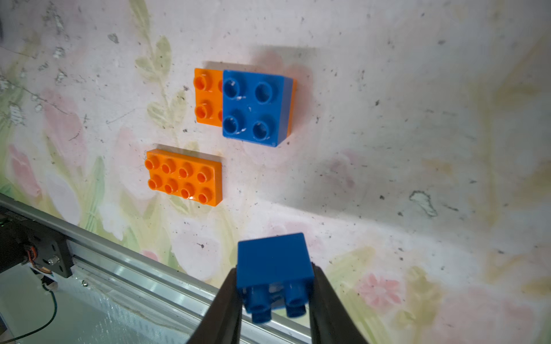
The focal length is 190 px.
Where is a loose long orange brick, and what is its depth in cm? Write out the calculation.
Location: (185, 179)
Edges: (179, 197), (188, 156)
Span in pixels = √((188 - 179)² + (197 - 156)²) = 42 px
Physical span ≈ 3.1 cm
Distance from the camera = focal length × physical span / span in pixels = 190 × 3.1 / 42 = 14.0 cm
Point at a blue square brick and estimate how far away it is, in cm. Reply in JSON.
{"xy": [274, 259], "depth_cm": 8.4}
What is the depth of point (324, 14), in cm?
9.9
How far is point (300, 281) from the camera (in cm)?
7.8
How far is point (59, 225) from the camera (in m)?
0.264
